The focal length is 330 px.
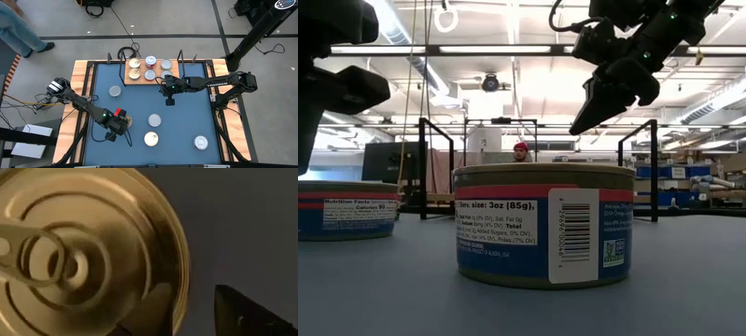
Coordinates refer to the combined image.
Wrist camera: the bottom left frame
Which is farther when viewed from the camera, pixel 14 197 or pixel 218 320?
pixel 14 197

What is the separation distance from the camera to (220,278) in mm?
160

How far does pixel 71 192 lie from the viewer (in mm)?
121

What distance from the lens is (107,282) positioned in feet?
0.403

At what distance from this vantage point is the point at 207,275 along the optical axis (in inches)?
6.33

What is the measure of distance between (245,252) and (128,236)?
2.54 inches

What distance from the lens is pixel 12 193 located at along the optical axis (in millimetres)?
122

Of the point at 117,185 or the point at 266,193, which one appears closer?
the point at 117,185

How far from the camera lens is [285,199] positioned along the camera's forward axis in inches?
5.96

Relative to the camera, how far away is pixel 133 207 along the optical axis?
0.393 ft

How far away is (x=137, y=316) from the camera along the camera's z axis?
0.080 meters

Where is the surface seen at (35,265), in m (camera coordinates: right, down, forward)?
(-0.041, 0.005, 0.124)

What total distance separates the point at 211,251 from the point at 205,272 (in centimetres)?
1.1

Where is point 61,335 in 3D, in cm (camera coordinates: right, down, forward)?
(-3.2, 3.1, 12.6)

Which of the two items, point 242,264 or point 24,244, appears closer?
point 24,244

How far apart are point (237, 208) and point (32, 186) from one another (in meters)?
0.090
